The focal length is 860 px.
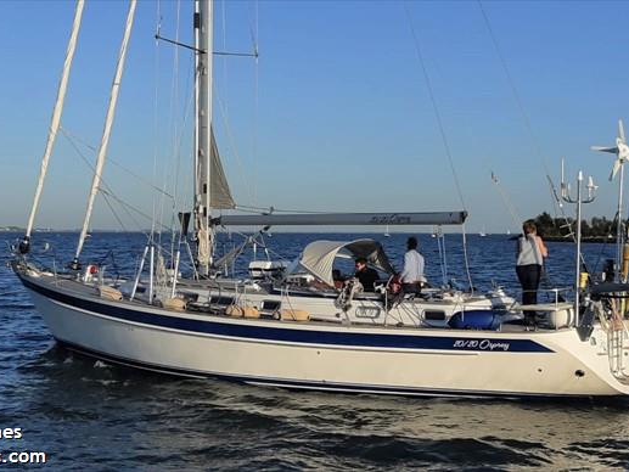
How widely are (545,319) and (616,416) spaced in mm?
1951

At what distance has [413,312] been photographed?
15650 mm

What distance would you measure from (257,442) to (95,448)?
231 cm

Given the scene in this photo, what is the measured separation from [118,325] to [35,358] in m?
4.09

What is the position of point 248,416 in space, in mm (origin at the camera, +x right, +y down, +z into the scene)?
(-1062, 2931, 13965)

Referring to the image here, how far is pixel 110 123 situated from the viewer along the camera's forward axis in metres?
20.3

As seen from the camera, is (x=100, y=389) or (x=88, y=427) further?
(x=100, y=389)

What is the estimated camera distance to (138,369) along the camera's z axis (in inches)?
668

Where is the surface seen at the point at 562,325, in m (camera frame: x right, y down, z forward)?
(4.10, 1.48, 13.98)

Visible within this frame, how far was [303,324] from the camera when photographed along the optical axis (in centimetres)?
1475

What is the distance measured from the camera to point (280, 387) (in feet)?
50.6

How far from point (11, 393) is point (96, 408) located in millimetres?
2283

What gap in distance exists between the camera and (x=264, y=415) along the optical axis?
14000 millimetres

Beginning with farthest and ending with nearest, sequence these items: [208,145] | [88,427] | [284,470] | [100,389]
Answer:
1. [208,145]
2. [100,389]
3. [88,427]
4. [284,470]

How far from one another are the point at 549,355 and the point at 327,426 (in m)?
3.77

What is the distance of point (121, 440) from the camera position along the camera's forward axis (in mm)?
12807

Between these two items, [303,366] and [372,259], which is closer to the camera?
[303,366]

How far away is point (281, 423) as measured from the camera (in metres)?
13.5

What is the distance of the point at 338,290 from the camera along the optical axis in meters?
16.5

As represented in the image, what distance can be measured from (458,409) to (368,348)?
70.9 inches

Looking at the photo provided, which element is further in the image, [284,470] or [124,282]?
[124,282]

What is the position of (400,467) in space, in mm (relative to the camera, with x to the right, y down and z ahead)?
(1153, 3092, 11388)

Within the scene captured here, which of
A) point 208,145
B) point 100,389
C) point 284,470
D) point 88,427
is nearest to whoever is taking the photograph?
point 284,470
